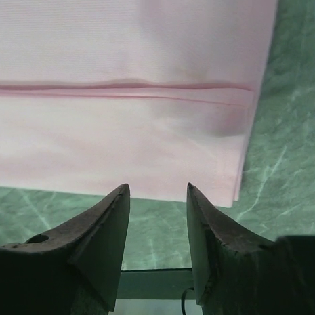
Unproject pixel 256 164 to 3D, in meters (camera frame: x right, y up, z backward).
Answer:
(0.073, -0.006, -0.194)

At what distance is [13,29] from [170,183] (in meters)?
0.15

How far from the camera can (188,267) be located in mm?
358

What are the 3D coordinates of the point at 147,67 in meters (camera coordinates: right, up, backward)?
(-0.006, 0.051, -0.151)

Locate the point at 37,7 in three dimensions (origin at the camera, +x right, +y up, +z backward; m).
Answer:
(-0.061, 0.076, -0.136)

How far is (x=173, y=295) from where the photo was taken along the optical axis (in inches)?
17.59

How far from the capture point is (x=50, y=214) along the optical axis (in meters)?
0.30

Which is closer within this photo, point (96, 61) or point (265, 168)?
point (96, 61)

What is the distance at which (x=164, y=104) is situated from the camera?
16.7cm

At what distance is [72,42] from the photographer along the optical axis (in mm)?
147

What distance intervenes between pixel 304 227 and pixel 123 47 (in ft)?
0.73

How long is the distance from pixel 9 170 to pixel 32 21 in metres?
0.15

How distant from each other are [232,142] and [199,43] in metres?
0.07

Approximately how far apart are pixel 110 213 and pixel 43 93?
11.4 centimetres

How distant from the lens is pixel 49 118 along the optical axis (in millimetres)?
192

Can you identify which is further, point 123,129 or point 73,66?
point 123,129

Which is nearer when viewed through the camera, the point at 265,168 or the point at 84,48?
the point at 84,48

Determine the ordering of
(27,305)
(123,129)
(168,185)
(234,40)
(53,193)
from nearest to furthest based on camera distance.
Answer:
(27,305) → (234,40) → (123,129) → (168,185) → (53,193)

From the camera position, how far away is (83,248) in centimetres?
6.9

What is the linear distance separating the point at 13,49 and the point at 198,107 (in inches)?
4.50

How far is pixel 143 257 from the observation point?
13.88 inches

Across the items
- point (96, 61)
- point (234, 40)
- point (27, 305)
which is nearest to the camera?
point (27, 305)

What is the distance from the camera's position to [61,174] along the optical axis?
0.789 ft
